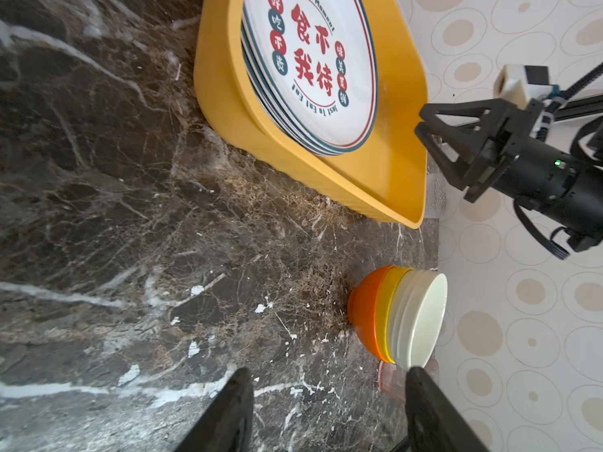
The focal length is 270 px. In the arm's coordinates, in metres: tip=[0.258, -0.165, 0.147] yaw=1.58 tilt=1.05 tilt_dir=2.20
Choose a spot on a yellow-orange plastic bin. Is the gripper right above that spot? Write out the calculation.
Yellow-orange plastic bin: at (374, 179)
Going straight down, the gripper lands at: (145, 323)
Offset right in the image ~ 0.314 m
Offset up in the image ~ 0.145 m
Image right, in the arm's axes = (cos(yaw), sin(yaw)) = (cos(1.58), sin(1.58)) = (-0.009, 1.000)
Image up, in the arm's axes = (-sin(yaw), cos(yaw)) = (-1.000, -0.009)
Move = offset right * image right + offset up * image up = 0.314 * (-0.009, 1.000) + 0.145 * (-1.000, -0.009) = (-0.148, 0.313) m
Target = tip + move = (0.258, -0.165) + (-0.148, 0.313) = (0.110, 0.148) m
Length of the move = sqrt((-0.148)**2 + 0.313**2) = 0.346 m
Lined up (within 0.02 m)? 0.346 >= 0.02, so no
